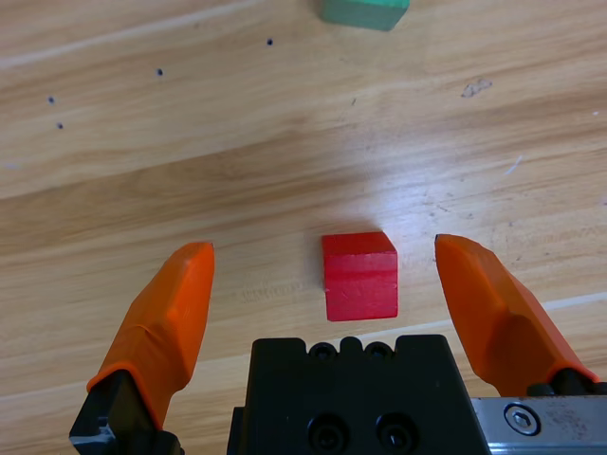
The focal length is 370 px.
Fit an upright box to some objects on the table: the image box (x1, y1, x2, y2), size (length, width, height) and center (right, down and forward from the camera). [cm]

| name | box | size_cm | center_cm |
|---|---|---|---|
| red cube | [322, 232, 398, 321] | [4.2, 3.9, 4.2] | [3.2, 2.6, 22.3] |

